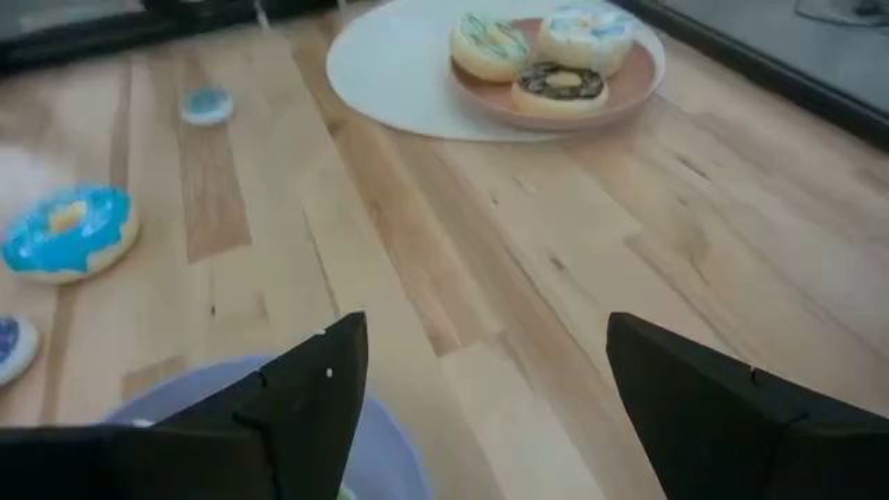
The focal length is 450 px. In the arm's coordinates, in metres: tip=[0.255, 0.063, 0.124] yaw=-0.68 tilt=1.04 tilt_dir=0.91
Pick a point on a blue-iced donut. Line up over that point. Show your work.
Blue-iced donut: at (72, 235)
Spot straight below the gripper: (476, 478)
Error right in the picture ≈ -0.270 m
Error up in the picture ≈ 0.148 m
Picture right, in the arm's axes = (cos(yaw), sin(yaw)) = (cos(-0.68), sin(-0.68)) = (0.778, -0.629)
Picture up, in the arm's axes = (-sin(yaw), cos(yaw)) = (0.629, 0.778)
Move = error right × picture right + error up × picture up = -0.270 × (0.778, -0.629) + 0.148 × (0.629, 0.778) = (-0.117, 0.285) m
New position = tip + move = (0.255, 0.063) + (-0.117, 0.285) = (0.138, 0.348) m
Length of the move = √((-0.117)² + 0.285²) = 0.308 m
Lined up to begin with (within 0.02 m)? 0.308 ≥ 0.02, so no
